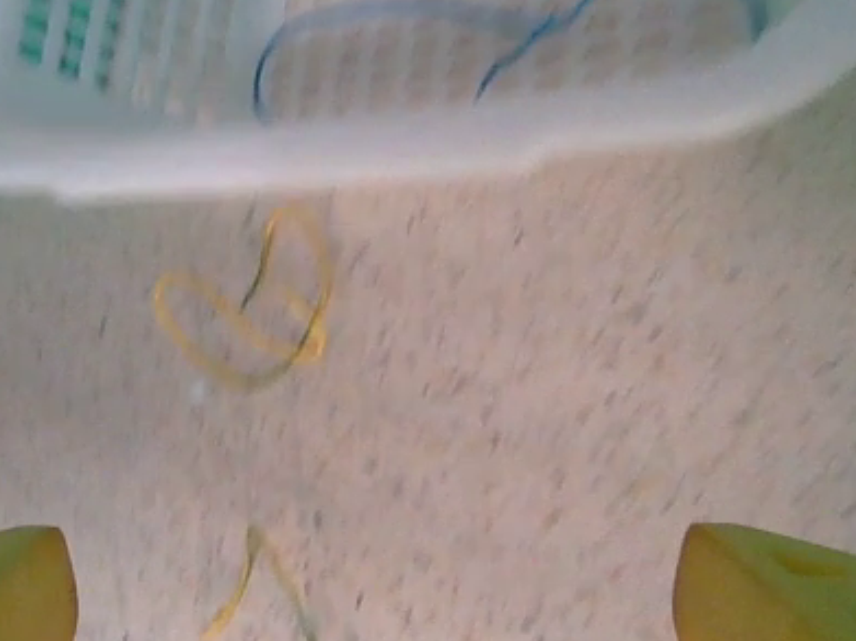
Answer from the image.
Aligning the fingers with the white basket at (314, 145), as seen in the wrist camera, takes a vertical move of 1.0cm up.
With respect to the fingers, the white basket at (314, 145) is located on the left.
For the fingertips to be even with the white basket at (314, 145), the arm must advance 11.1cm.
